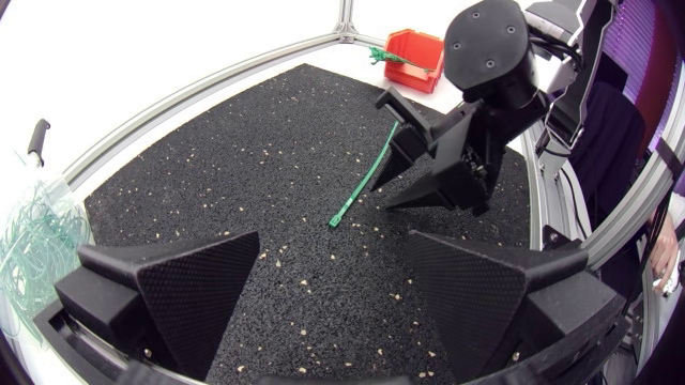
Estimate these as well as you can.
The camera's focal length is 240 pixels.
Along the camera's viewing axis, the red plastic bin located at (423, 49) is 64cm out.
